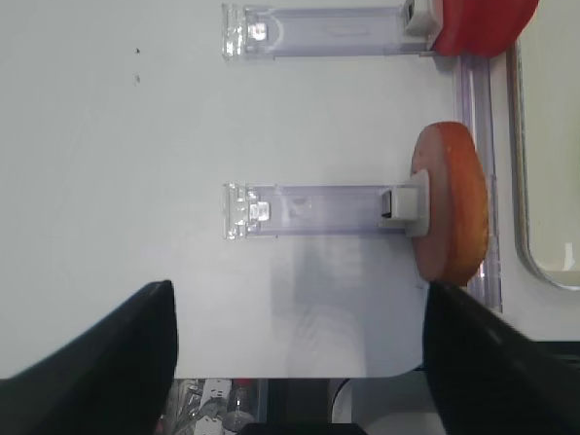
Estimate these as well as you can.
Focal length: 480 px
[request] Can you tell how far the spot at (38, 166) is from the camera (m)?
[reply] Roughly 0.338 metres.
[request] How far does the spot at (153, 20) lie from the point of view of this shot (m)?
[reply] Roughly 0.341 metres from the viewpoint.
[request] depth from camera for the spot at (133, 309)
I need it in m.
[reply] 0.101 metres from the camera.
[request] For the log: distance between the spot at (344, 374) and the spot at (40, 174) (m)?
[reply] Roughly 0.251 metres in a straight line.
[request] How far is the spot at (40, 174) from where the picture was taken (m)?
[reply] Depth: 0.338 metres.
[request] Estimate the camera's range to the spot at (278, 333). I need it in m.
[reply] 0.330 metres or so.
